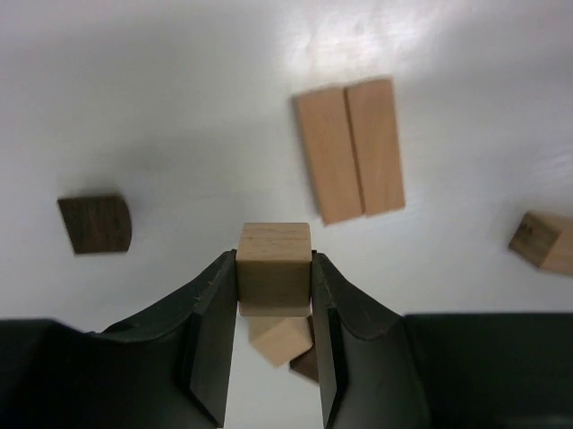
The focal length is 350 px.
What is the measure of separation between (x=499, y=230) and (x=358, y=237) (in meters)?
0.10

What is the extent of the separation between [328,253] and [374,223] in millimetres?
35

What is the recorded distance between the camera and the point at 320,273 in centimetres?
11.4

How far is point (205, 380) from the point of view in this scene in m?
0.09

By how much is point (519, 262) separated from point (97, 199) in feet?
0.90

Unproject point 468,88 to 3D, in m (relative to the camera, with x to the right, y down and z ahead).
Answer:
(0.100, -0.071, 0.194)

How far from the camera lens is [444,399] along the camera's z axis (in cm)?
3.0

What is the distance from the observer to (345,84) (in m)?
0.19

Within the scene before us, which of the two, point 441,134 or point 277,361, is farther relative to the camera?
point 277,361

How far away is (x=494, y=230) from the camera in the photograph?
0.23m

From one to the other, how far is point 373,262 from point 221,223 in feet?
0.34

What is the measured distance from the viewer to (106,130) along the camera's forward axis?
18.7 centimetres

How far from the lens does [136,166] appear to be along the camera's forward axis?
19.6 cm

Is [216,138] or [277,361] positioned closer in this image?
[216,138]

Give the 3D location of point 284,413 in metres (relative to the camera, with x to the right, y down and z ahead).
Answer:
(-0.005, 0.163, 0.287)

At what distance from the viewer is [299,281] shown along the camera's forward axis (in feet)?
0.45
